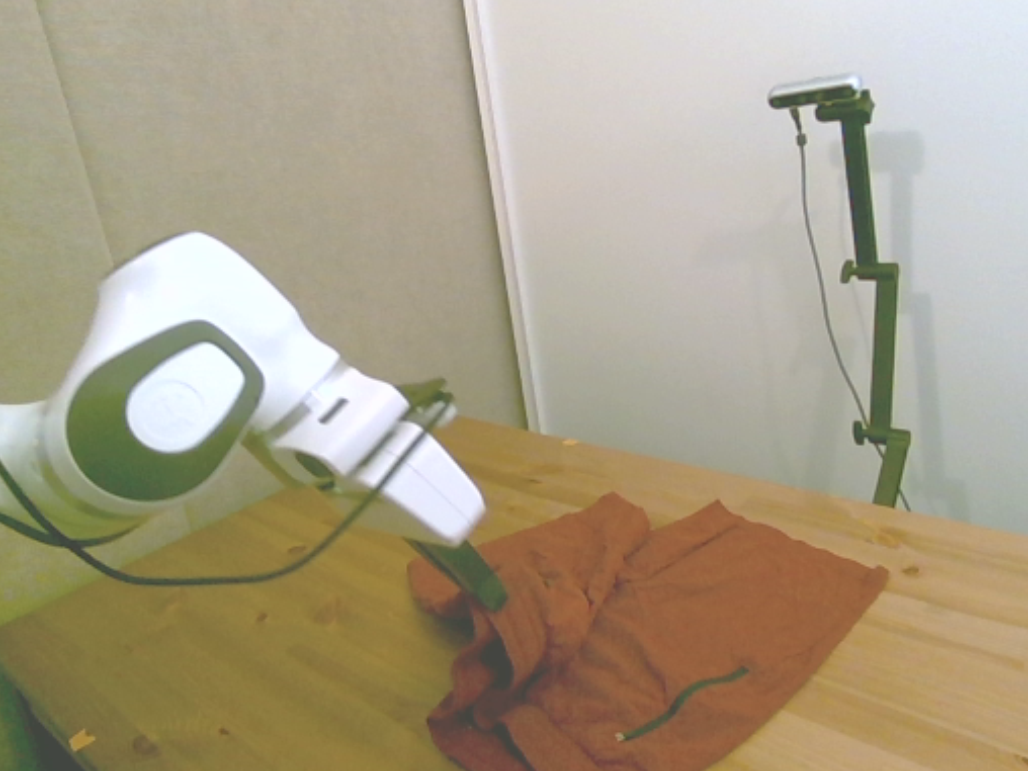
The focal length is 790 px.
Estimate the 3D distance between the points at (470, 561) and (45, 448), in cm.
28.3
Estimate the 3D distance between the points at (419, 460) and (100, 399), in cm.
17.6
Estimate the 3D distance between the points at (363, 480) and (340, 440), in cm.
2.8
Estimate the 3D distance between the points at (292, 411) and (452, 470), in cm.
11.1
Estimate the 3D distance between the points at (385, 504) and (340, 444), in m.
0.070
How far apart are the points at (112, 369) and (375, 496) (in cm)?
18.4
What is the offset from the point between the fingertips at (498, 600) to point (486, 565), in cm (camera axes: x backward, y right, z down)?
1.6, -0.8, -3.1
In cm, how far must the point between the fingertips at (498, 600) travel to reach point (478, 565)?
4.1
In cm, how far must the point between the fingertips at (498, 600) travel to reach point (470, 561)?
4.8
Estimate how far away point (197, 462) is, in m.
0.436
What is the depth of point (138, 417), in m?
0.421
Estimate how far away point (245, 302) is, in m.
0.494
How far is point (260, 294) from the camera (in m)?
0.505
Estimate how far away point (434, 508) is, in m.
0.484
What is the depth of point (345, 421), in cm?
48.9
